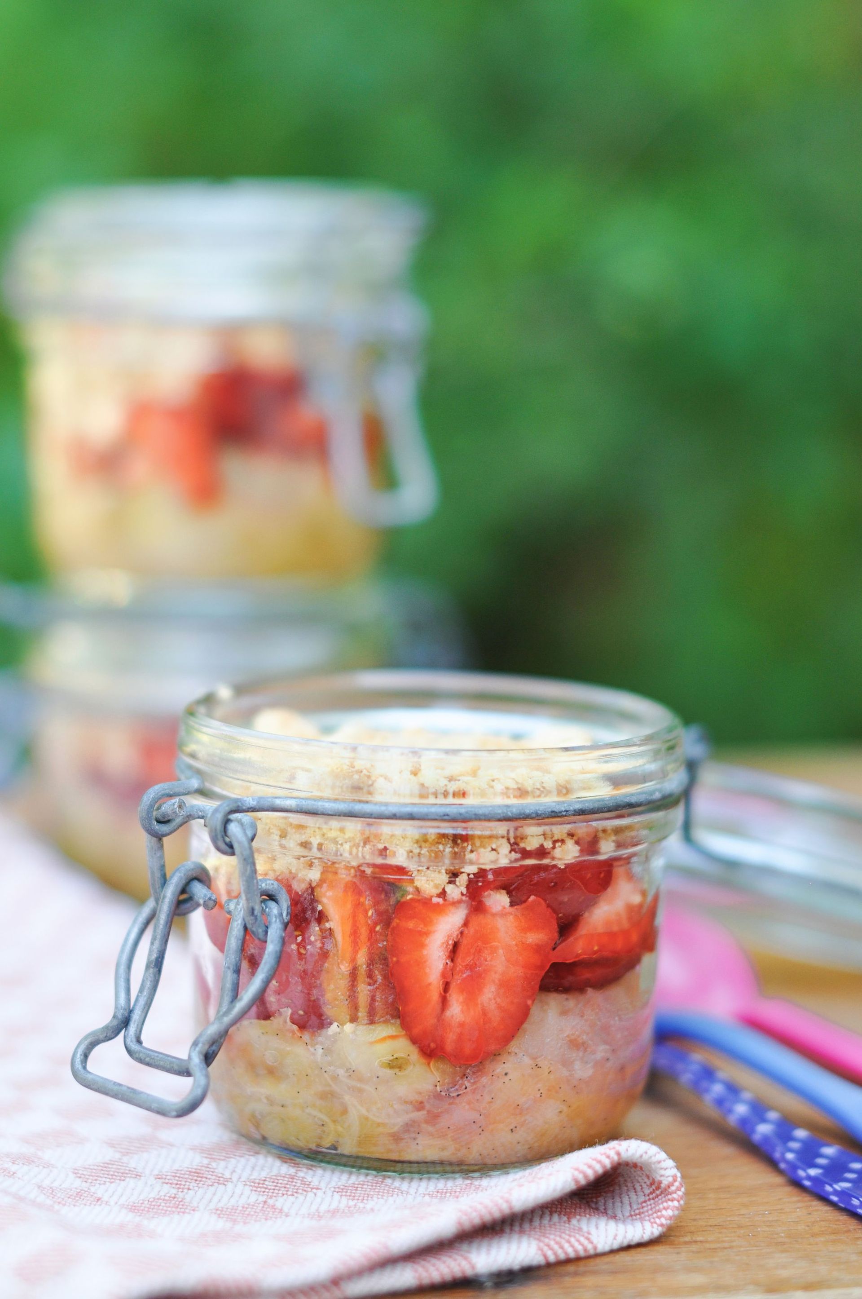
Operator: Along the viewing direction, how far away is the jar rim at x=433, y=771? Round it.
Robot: 37 centimeters.
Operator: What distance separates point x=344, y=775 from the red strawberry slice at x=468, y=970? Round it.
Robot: 4 centimeters.
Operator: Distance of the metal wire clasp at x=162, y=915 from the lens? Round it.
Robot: 37 centimeters.
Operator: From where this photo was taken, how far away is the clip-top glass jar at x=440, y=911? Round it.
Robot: 36 centimeters.
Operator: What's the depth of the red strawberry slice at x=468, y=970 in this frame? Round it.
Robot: 36 centimeters.
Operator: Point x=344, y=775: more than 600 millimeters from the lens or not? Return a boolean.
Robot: False
